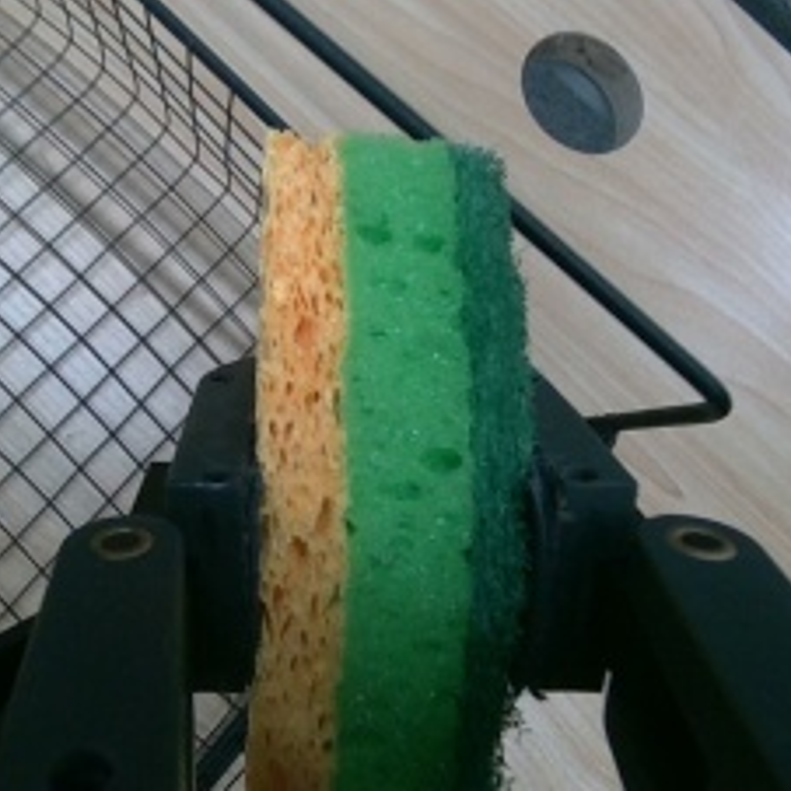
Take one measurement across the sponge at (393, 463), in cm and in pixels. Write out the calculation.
True size ≈ 2.7 cm
Edge pixels: (260, 460), (526, 467)
Size in the image = √((526 − 260)² + (467 − 460)²) = 266 px
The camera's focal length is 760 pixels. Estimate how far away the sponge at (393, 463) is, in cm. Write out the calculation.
Distance = focal length × true size / size in the image = 760 × 2.7 / 266 = 7.7 cm
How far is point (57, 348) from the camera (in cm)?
22.0
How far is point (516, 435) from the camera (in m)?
0.078
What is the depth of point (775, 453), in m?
0.265
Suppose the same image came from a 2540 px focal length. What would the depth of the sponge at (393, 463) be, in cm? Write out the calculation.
Distance = focal length × true size / size in the image = 2540 × 2.7 / 266 = 25.8 cm
